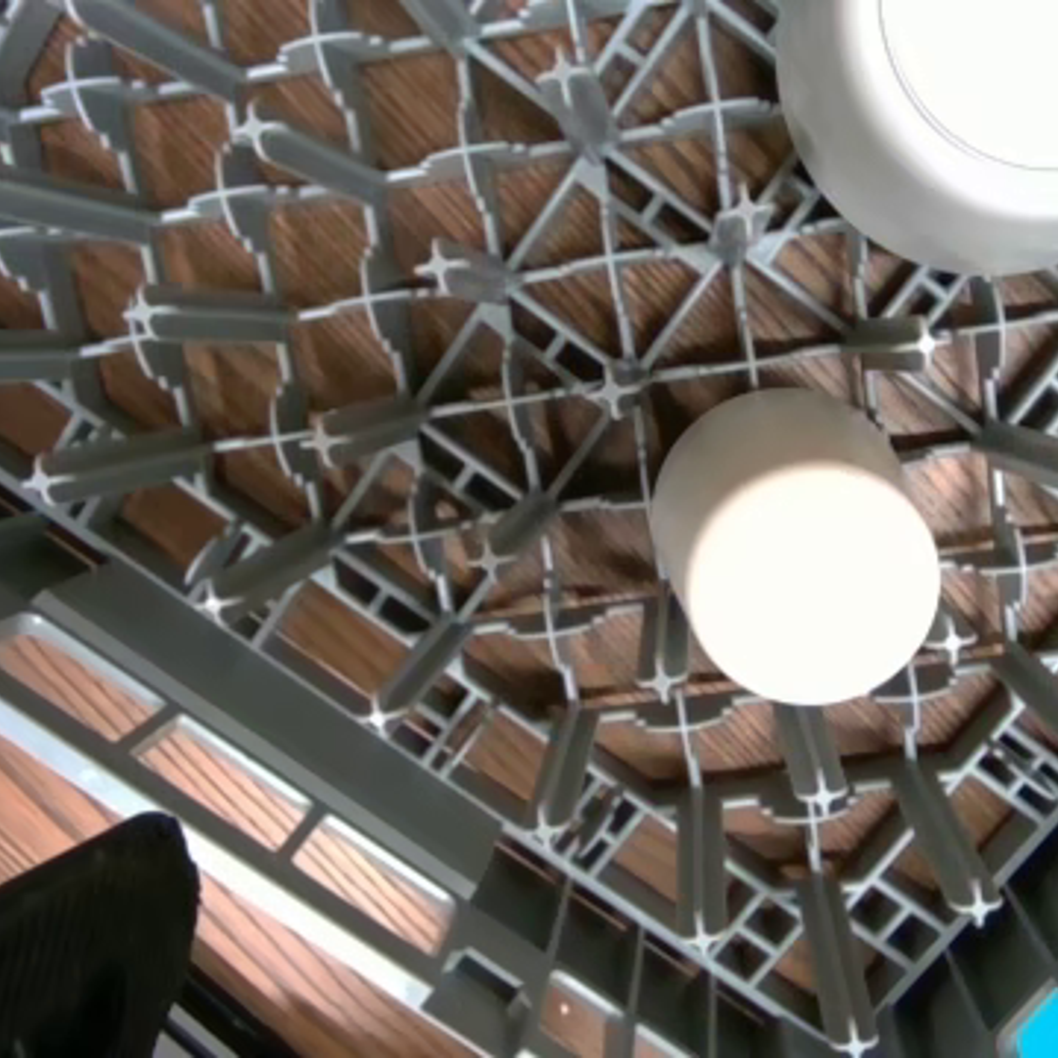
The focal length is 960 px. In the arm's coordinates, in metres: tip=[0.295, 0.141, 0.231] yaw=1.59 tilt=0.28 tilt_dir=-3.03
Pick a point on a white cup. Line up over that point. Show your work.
White cup: at (1000, 119)
Where the gripper would land: (665, 574)
Error right in the picture: about 0.074 m
Error up in the picture: about 0.105 m
Picture right, in the arm's axes = (cos(yaw), sin(yaw)) = (cos(1.59), sin(1.59)) = (-0.019, 1.000)
Picture up, in the arm's axes = (-sin(yaw), cos(yaw)) = (-1.000, -0.019)
Move = error right * picture right + error up * picture up = 0.074 * (-0.019, 1.000) + 0.105 * (-1.000, -0.019) = (-0.106, 0.072) m
Goal = tip + move = (0.295, 0.141) + (-0.106, 0.072) = (0.189, 0.213) m
Distance to move = sqrt((-0.106)^2 + 0.072^2) = 0.128 m
Lined up to begin with (within 0.02 m)? 0.128 >= 0.02, so no
